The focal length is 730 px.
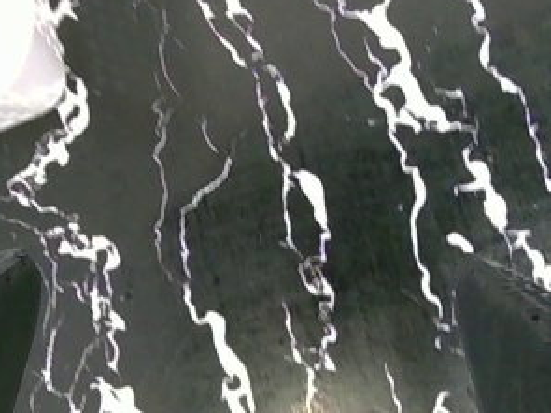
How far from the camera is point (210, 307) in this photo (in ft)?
1.053

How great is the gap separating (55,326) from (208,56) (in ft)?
0.471

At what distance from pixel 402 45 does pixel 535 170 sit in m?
0.077

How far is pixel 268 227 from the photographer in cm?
31.9

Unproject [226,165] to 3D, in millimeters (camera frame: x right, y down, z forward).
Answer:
(-22, -19, 327)

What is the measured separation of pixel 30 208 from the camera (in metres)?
0.347

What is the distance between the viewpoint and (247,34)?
0.333 metres

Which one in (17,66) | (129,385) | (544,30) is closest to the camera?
(17,66)

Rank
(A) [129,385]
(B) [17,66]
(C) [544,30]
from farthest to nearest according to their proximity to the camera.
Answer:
(A) [129,385] → (C) [544,30] → (B) [17,66]

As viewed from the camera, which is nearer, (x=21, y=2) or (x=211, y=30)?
(x=21, y=2)

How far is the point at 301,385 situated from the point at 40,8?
0.203m

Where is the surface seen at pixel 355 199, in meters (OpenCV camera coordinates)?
(0.034, -0.003, 0.312)

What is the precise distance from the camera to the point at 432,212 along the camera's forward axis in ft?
0.998

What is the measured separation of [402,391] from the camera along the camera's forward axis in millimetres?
298

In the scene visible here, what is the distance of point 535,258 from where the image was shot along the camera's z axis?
29.3 centimetres

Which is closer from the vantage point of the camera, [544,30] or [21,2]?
[21,2]

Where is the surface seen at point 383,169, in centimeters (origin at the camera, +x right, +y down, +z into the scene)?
(4.6, -1.6, 31.1)

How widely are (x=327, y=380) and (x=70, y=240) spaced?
0.444 feet

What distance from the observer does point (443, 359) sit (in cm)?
29.6

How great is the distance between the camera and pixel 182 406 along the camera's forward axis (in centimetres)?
31.8

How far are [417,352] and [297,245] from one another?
0.066 metres

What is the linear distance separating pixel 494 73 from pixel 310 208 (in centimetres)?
9.5

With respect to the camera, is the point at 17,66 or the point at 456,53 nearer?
the point at 17,66
